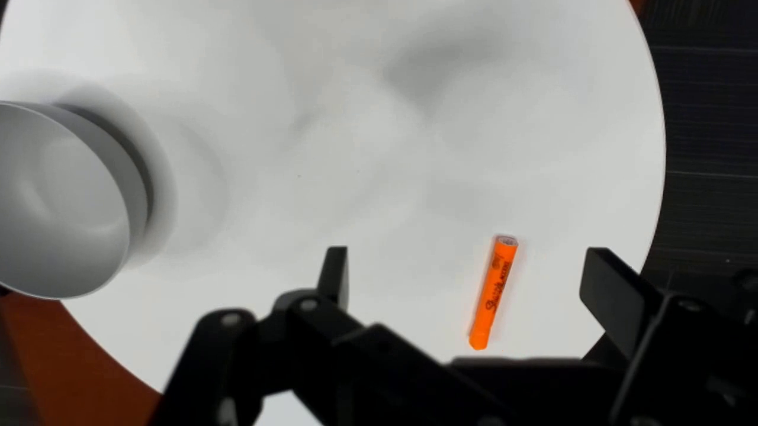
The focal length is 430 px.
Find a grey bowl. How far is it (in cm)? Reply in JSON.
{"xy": [64, 204], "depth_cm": 41.4}
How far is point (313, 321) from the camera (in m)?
0.108
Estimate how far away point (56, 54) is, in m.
0.362
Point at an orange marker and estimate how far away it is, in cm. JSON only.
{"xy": [492, 292], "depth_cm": 39.4}
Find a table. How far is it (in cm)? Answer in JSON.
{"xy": [366, 200], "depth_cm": 38.8}
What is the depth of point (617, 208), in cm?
37.5
